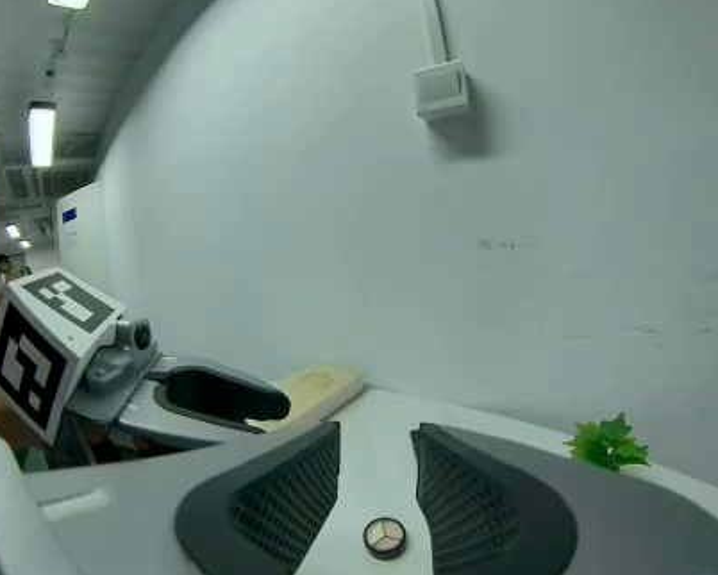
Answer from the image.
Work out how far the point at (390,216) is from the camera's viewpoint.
19.8 in
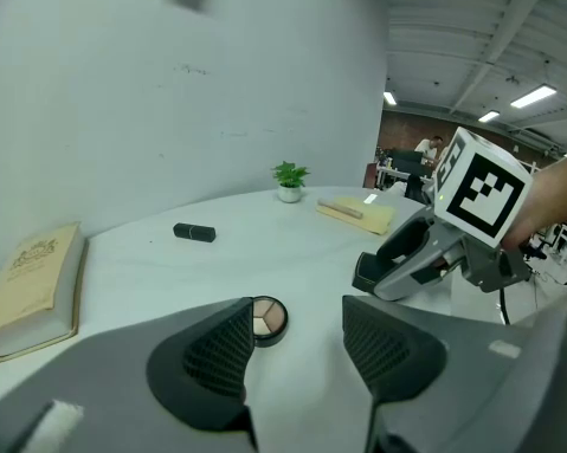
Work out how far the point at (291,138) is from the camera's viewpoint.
24.8 in
